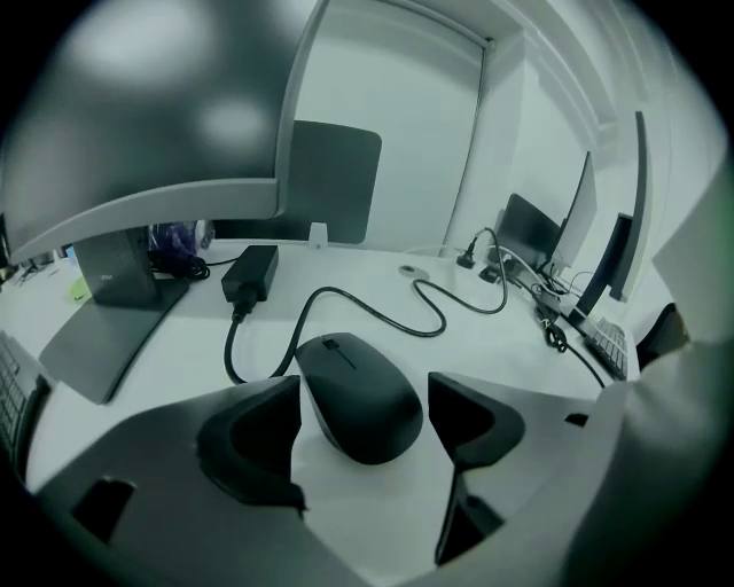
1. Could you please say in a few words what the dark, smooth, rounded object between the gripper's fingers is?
A computer mouse.
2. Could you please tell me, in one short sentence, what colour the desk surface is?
The desk surface is white.
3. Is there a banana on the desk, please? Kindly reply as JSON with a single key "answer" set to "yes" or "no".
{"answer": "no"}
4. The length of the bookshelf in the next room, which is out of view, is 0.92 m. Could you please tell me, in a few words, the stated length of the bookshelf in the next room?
0.92 m
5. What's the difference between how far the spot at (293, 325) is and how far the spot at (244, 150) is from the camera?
The spot at (293, 325) is 12.1 cm farther back.
